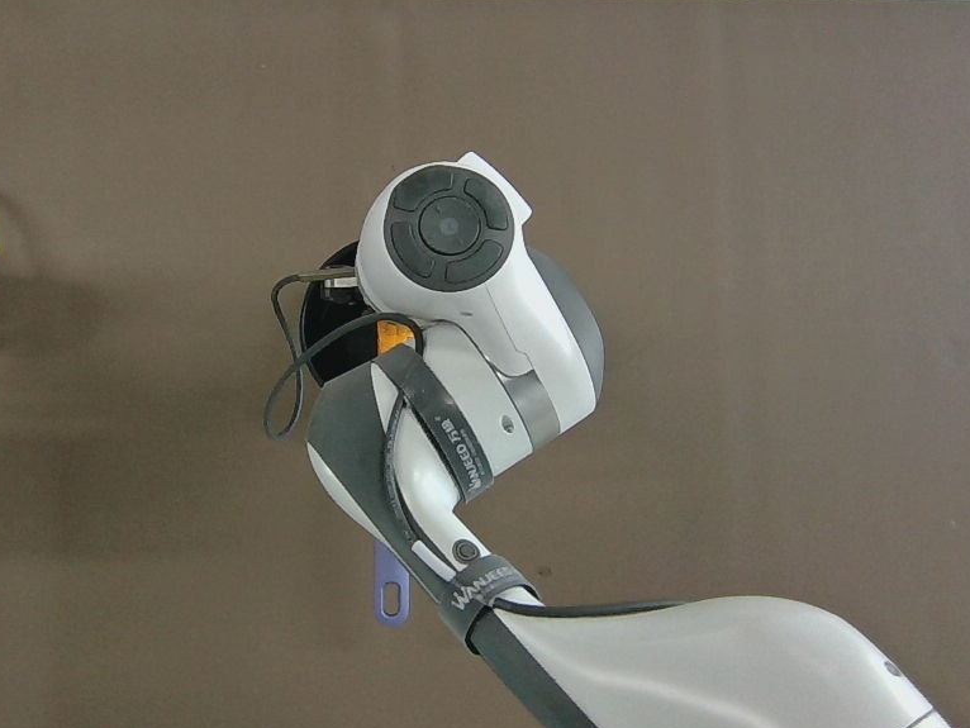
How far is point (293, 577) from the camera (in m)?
0.847
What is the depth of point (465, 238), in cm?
45.7
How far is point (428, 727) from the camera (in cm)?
82.6
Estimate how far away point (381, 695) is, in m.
0.830
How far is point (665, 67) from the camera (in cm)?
92.5
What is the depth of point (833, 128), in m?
0.918
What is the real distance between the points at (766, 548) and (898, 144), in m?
0.445
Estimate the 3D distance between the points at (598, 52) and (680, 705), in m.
0.722
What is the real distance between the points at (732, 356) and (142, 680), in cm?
66.3
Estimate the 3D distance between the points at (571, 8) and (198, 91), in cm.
40.8
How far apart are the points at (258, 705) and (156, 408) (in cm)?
30.2
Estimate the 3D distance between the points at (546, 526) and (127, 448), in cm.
42.1
